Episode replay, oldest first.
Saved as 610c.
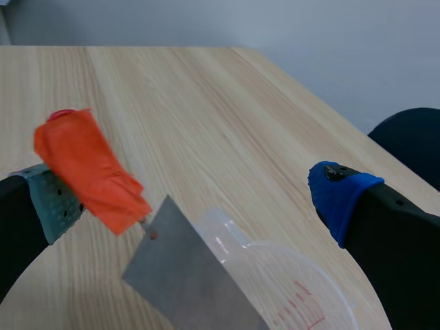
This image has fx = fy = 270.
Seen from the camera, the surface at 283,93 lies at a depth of fifty-two centimetres.
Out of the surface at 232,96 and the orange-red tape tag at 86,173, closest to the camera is the orange-red tape tag at 86,173.
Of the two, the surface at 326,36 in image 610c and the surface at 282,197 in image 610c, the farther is the surface at 326,36 in image 610c.
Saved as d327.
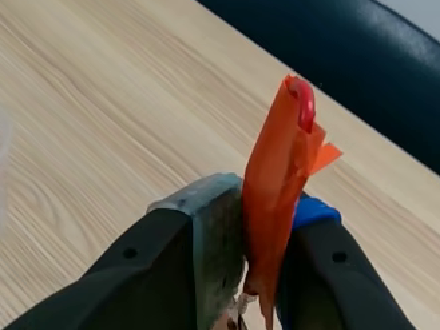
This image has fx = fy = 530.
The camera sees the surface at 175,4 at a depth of sixty-five centimetres.
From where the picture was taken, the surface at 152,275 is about nine centimetres away.
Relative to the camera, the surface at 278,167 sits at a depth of ten centimetres.
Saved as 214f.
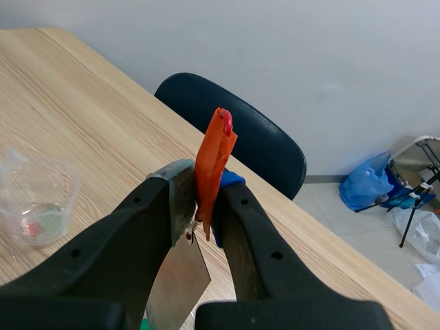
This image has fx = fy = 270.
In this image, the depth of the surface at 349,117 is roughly one hundred forty-eight centimetres.
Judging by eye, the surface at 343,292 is forty-seven centimetres from the camera.
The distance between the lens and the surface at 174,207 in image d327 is eleven centimetres.
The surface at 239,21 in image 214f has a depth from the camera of ninety-one centimetres.
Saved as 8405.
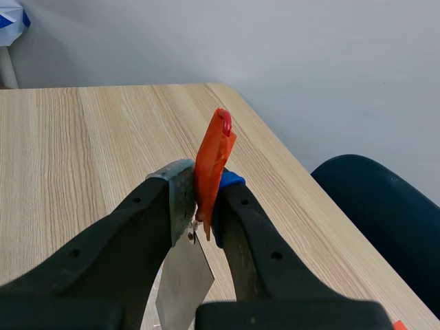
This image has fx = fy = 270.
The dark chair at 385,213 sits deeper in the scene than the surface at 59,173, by six centimetres.
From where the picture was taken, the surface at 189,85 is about seventy-two centimetres away.
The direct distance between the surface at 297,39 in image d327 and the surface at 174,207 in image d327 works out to fifty-five centimetres.
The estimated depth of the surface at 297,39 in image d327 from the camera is sixty-two centimetres.
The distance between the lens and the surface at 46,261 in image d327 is thirty-seven centimetres.
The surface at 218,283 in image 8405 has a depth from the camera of thirty-six centimetres.
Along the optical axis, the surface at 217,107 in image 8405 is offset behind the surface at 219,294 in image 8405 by thirty-two centimetres.
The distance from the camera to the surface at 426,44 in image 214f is one hundred twenty-four centimetres.
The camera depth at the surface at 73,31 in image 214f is seventy-seven centimetres.
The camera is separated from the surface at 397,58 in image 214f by one hundred twenty-five centimetres.
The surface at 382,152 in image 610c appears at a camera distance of forty-four centimetres.
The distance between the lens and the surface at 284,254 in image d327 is eleven centimetres.
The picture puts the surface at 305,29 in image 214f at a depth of one hundred centimetres.
